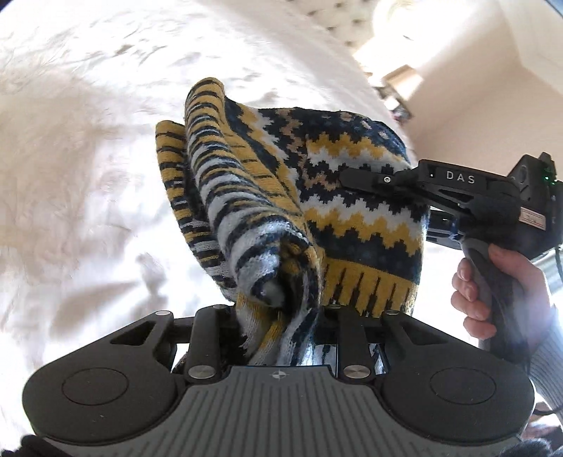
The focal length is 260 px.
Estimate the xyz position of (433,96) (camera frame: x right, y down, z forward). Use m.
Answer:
(1.243, -1.119, 1.635)

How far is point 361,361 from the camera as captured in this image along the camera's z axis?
0.212 ft

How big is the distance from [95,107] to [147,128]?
0.193 feet

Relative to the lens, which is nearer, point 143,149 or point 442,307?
point 143,149

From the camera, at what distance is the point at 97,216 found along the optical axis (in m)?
0.146

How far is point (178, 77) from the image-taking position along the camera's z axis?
0.271 metres

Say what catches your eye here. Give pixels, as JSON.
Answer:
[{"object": "small knitted sweater", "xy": [316, 196]}]

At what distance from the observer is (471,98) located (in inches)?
60.11

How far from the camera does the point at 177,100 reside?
247mm

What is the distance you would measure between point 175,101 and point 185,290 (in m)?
0.207

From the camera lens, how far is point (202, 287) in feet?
0.585

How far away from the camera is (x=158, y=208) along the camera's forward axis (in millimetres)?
182

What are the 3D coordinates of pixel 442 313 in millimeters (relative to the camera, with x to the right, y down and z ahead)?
(346, 167, 460)

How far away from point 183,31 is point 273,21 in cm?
66.5

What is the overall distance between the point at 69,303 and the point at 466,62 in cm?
242.7

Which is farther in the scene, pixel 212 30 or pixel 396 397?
pixel 212 30

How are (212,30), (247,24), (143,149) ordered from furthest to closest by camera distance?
(247,24) → (212,30) → (143,149)

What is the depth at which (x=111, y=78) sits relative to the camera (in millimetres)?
196
